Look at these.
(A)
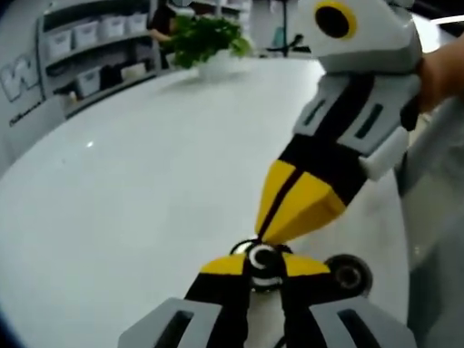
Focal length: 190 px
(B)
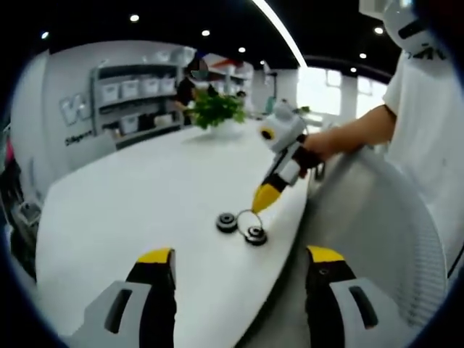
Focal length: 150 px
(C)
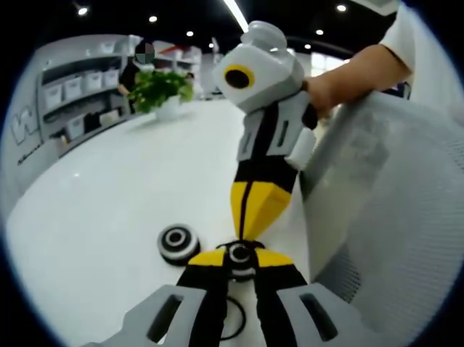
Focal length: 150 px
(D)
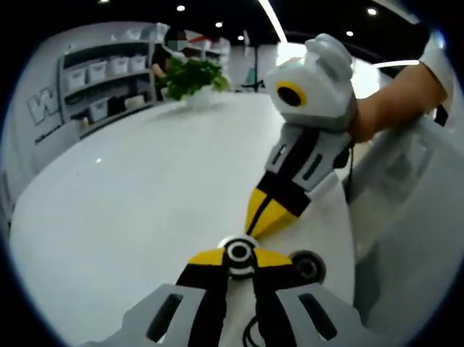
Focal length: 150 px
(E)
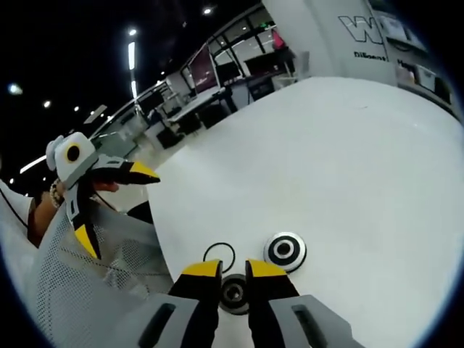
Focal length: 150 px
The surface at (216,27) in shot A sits 56.5cm from the camera.
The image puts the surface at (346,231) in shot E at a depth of 12.9cm.
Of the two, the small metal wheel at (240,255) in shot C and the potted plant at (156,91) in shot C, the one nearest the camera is the small metal wheel.
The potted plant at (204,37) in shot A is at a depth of 57.7cm.
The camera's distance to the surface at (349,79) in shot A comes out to 10.5cm.
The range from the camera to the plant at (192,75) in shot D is 57.6cm.
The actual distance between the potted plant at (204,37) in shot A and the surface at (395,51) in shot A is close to 70.3cm.
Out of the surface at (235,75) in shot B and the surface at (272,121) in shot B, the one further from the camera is the surface at (235,75) in shot B.
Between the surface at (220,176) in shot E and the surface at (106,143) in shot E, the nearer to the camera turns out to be the surface at (220,176) in shot E.
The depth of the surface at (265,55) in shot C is 9.2cm.
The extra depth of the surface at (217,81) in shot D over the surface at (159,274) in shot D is 51.9cm.
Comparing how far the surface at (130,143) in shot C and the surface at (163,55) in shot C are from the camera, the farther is the surface at (163,55) in shot C.
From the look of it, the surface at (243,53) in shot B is 360.1cm from the camera.
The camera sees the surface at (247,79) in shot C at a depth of 11.3cm.
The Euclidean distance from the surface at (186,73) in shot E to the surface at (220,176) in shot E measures 507.0cm.
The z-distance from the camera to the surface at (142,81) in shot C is 58.6cm.
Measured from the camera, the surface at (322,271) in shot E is 11.3cm away.
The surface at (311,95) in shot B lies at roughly 385.3cm from the camera.
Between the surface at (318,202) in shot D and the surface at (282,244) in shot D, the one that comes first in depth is the surface at (282,244) in shot D.
